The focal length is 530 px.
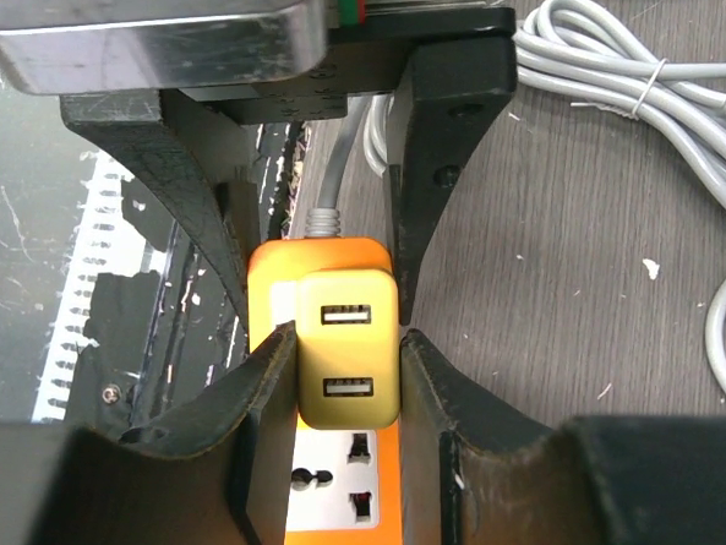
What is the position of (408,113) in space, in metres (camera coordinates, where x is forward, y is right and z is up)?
(0.123, 0.010, 0.037)

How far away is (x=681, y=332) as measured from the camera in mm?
252

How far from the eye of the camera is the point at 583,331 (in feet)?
0.856

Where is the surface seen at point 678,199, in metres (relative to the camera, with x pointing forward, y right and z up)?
(0.264, 0.158, 0.037)

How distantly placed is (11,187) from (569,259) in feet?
1.150

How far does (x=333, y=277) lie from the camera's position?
131 mm

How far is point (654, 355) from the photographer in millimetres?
252

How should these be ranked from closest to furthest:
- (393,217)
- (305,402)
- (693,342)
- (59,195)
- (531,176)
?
(305,402) → (393,217) → (693,342) → (531,176) → (59,195)

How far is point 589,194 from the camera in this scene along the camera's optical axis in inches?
10.76

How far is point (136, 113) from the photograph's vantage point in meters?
0.111

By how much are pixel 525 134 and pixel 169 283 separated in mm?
219

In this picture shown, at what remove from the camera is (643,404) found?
249mm

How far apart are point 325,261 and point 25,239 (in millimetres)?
264

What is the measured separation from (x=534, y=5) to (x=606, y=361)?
0.201 m

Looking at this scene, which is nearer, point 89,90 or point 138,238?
point 89,90

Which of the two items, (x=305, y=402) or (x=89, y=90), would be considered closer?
(x=89, y=90)

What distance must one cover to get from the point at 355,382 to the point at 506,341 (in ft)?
0.510

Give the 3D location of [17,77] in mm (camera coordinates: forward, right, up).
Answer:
(67, -44, 25)

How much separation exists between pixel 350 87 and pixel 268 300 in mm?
71

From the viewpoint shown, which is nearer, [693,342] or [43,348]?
[693,342]

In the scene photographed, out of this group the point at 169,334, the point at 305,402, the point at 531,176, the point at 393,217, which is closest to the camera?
the point at 305,402

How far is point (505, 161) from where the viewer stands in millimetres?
286

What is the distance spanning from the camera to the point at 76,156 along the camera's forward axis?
34.1cm
